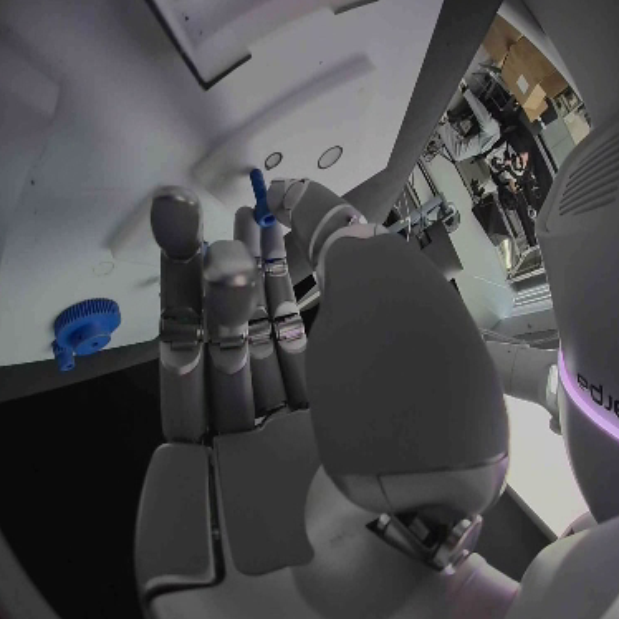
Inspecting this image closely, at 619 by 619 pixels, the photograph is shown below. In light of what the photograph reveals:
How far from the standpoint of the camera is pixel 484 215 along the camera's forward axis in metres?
2.396

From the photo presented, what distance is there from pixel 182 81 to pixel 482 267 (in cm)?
396.0

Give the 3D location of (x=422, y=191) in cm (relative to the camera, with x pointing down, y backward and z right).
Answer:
(-118.2, -240.5, 143.4)

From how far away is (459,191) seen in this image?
2.480m

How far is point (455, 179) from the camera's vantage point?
2.425 m

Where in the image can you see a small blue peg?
(259,192)

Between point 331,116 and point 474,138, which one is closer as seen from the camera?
point 331,116

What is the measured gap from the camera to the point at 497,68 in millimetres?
1146

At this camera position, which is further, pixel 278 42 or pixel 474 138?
pixel 474 138

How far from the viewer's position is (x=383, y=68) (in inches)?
3.78

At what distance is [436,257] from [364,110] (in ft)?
4.811

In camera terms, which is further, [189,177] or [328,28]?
[189,177]

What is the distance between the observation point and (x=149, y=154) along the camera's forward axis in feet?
0.251

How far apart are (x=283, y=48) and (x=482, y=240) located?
3798 mm

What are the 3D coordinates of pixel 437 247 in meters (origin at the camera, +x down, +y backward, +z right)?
(-0.326, -1.335, 0.878)

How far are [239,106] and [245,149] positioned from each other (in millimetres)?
20

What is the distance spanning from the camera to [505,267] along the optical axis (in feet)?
8.755

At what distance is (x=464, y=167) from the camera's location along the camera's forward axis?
2.158m
